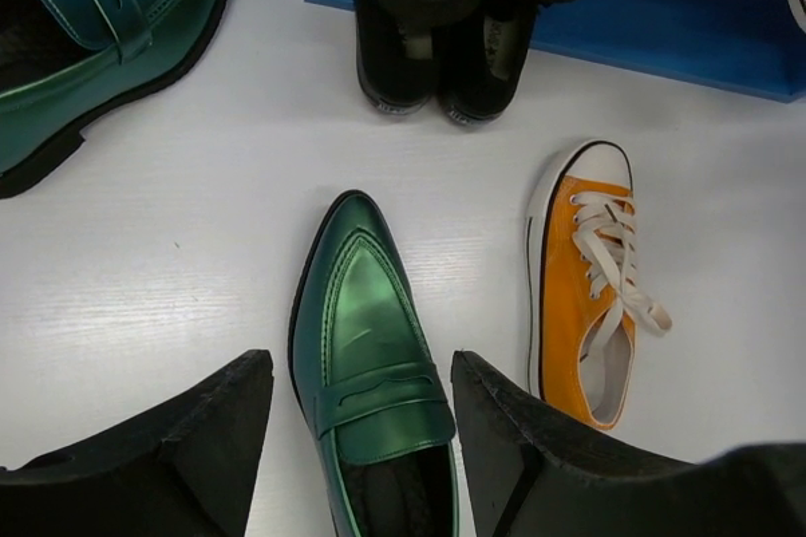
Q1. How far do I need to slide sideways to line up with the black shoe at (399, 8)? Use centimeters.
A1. right: 1.8 cm

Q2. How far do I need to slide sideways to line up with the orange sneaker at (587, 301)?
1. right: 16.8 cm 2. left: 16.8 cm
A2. 1.

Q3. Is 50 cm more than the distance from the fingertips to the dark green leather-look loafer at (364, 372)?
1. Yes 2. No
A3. 1.

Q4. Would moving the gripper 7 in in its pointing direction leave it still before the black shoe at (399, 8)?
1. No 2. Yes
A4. 2.

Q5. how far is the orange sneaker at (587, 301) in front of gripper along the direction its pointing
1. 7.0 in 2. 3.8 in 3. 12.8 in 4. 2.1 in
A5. 1.

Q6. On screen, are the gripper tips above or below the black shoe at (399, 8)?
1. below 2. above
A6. 1.

